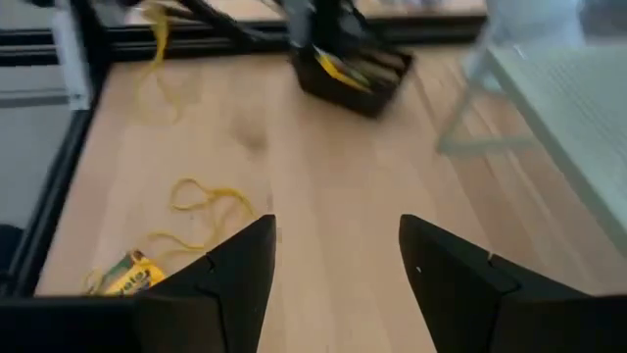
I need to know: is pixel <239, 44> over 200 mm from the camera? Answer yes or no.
yes
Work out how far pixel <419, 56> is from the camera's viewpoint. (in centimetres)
About 55.1 cm.
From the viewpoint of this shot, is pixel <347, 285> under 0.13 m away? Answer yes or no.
no
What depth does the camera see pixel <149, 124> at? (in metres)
Pixel <149, 124> sits about 0.436 m away.
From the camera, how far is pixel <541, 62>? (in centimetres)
Approximately 29.6 cm.
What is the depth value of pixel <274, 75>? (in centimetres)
50.5 cm or so.
